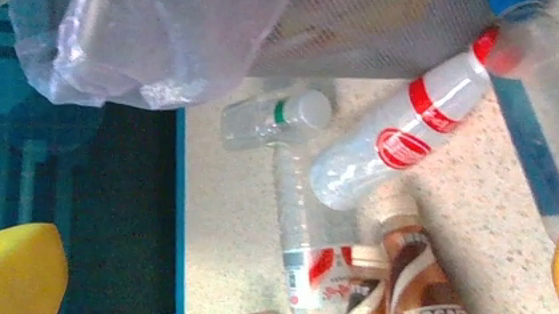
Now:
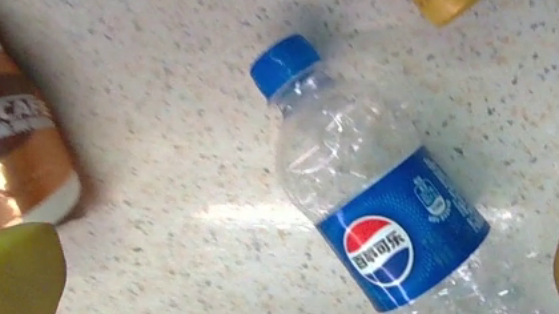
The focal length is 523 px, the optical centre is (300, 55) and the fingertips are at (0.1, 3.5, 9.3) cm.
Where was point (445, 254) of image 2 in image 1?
out of view
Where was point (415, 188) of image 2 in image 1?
out of view
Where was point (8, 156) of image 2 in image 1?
out of view
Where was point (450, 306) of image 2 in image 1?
out of view
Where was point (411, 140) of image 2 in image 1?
out of view
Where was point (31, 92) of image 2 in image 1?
[456, 301]
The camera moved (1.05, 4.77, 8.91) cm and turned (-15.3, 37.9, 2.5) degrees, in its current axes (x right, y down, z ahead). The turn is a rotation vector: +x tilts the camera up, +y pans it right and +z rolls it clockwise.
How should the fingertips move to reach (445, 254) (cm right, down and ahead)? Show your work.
Same point in image 1: out of view, so can't triangulate
Depth: about 18.6 cm
Right of the camera = (x - centre x) * depth / focal length = (445 - 300) * 18.6 / 523 = 5.2 cm
Down from the camera = (y - centre y) * depth / focal length = (254 - 55) * 18.6 / 523 = 7.1 cm
Offset = (right, down, depth) - fingertips = (5.2, 7.1, 18.6) - (0.1, 3.5, 9.3) = (5.1, 3.6, 9.3) cm
Is that point where the fingertips would close? no
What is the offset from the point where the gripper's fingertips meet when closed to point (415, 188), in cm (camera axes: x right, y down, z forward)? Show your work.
Same point in image 1: out of view, so can't triangulate
Depth: about 19.3 cm
Right of the camera = (x - centre x) * depth / focal length = (415 - 300) * 19.3 / 523 = 4.2 cm
Down from the camera = (y - centre y) * depth / focal length = (188 - 55) * 19.3 / 523 = 4.9 cm
Offset = (right, down, depth) - fingertips = (4.2, 4.9, 19.3) - (0.1, 3.5, 9.3) = (4.1, 1.4, 10.0) cm
Is that point where the fingertips would close? no
